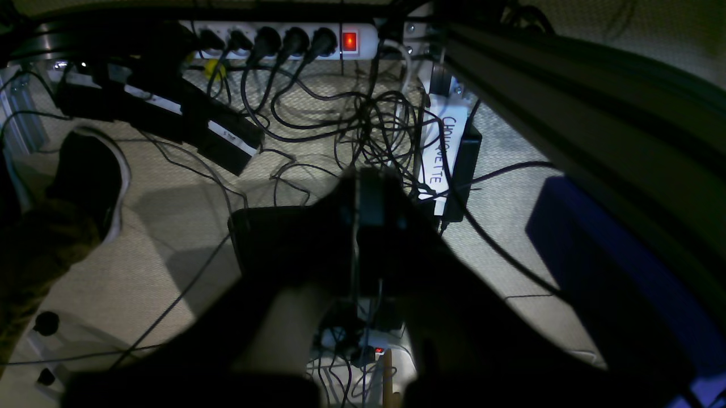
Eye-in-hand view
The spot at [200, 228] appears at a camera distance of 68.3 cm.
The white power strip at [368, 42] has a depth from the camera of 42.5 cm.
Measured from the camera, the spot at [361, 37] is 42.2 cm away.
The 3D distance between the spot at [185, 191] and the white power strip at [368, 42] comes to 47.7 cm.
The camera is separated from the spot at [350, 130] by 56.4 cm.
